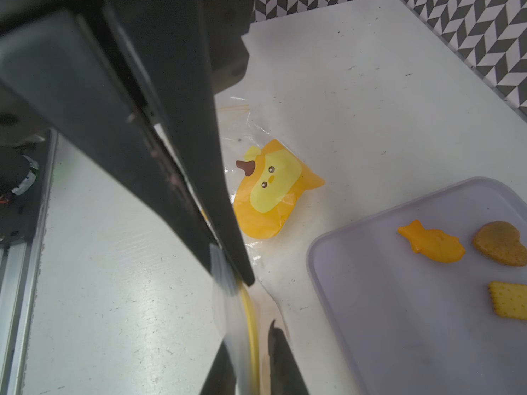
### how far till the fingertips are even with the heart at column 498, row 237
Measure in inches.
6.7 in.

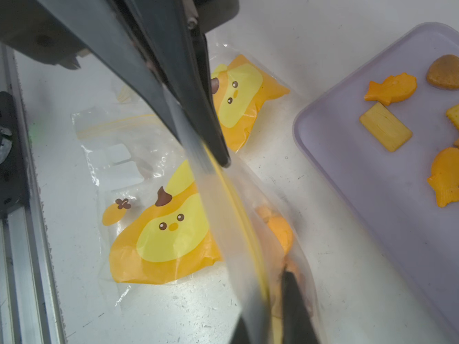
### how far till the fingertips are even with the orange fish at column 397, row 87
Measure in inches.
9.7 in.

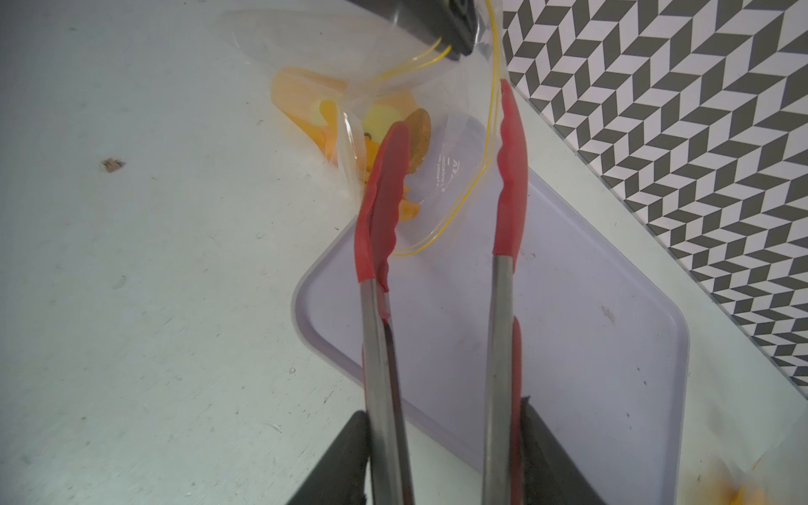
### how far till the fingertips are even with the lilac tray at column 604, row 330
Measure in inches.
7.8 in.

